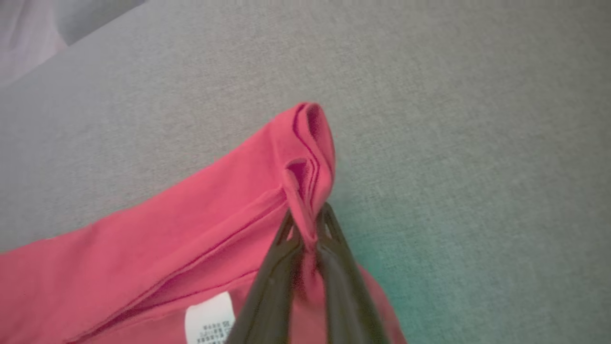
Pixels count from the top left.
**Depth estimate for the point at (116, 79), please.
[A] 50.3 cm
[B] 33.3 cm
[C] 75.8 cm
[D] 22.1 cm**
D

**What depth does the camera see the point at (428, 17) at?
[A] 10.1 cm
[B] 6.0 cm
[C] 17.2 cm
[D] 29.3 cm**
C

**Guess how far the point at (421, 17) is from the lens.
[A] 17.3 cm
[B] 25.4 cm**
A

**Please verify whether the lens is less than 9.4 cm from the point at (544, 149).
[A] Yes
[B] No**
B

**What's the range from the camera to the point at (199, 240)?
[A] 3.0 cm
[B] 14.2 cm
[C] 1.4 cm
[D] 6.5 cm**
B

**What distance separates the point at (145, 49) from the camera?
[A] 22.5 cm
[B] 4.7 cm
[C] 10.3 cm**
A

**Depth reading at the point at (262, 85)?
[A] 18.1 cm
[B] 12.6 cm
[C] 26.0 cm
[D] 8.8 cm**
A

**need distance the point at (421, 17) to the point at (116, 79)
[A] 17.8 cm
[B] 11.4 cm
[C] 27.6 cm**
C

